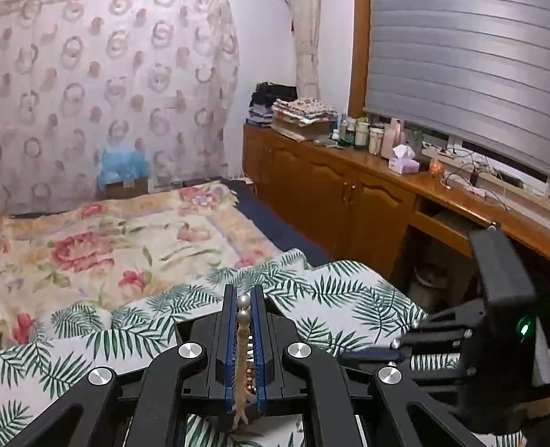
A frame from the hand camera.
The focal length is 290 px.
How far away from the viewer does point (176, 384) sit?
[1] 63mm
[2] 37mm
[1]
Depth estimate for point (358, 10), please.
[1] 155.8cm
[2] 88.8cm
[1]
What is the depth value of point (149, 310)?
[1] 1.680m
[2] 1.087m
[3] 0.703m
[3]
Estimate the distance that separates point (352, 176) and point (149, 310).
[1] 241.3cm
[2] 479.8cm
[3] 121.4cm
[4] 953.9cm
[3]
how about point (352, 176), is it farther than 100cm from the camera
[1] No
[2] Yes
[2]
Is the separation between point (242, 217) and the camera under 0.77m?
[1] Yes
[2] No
[2]
